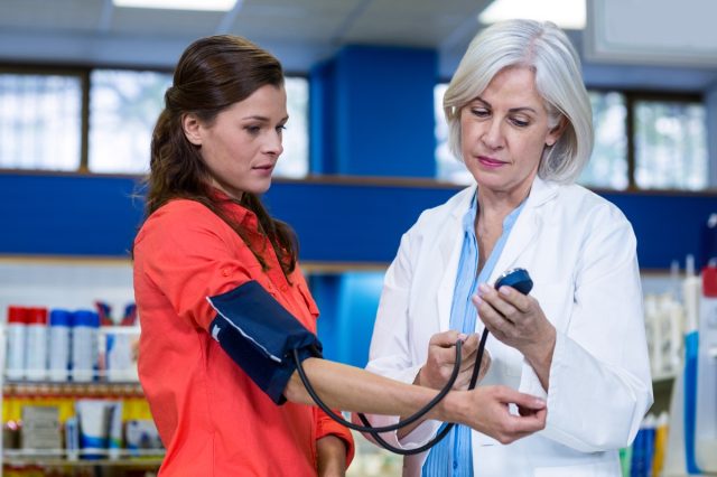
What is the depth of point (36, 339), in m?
3.650
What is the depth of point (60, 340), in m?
3.670
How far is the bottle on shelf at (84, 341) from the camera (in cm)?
369.3
